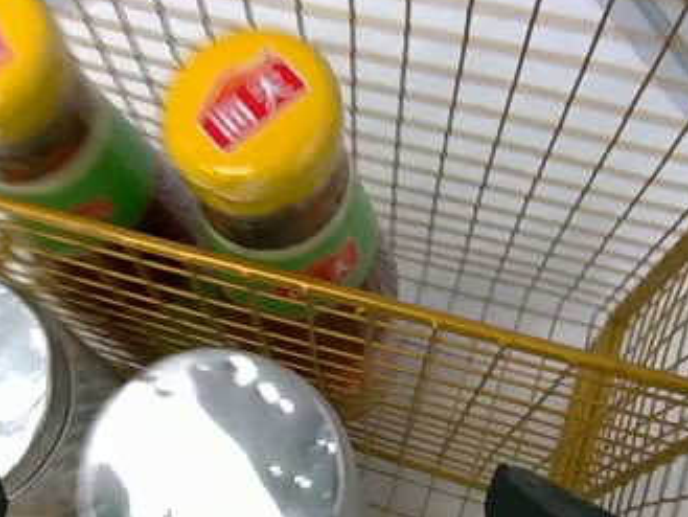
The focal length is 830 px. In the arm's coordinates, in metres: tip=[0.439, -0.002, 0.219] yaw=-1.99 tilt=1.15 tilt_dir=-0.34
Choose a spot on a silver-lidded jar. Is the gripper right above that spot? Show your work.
Silver-lidded jar: pixel (220, 497)
Spot straight below the gripper: (260, 499)
Offset right in the picture ≈ -0.008 m
Offset up in the picture ≈ 0.001 m
Picture right, in the arm's axes = (cos(yaw), sin(yaw)) = (cos(-1.99), sin(-1.99)) = (-0.407, -0.913)
Picture up, in the arm's axes = (-sin(yaw), cos(yaw)) = (0.913, -0.407)
Move = offset right × picture right + offset up × picture up = -0.008 × (-0.407, -0.913) + 0.001 × (0.913, -0.407) = (0.004, 0.007) m
Target = tip + move = (0.439, -0.002) + (0.004, 0.007) = (0.443, 0.005) m
Length of the move = √(0.004² + 0.007²) = 0.008 m
Lined up (within 0.02 m)? 0.008 < 0.02, so yes
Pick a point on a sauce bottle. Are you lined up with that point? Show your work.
Sauce bottle: pixel (254, 120)
Spot straight below the gripper: (260, 499)
Offset right in the picture ≈ 0.006 m
Offset up in the picture ≈ 0.060 m
Picture right, in the arm's axes = (cos(yaw), sin(yaw)) = (cos(-1.99), sin(-1.99)) = (-0.407, -0.913)
Picture up, in the arm's axes = (-sin(yaw), cos(yaw)) = (0.913, -0.407)
Move = offset right × picture right + offset up × picture up = 0.006 × (-0.407, -0.913) + 0.060 × (0.913, -0.407) = (0.052, -0.030) m
Target = tip + move = (0.439, -0.002) + (0.052, -0.030) = (0.491, -0.032) m
Length of the move = √(0.052² + (-0.030)²) = 0.060 m
Lined up (within 0.02 m)? 0.060 ≥ 0.02, so no
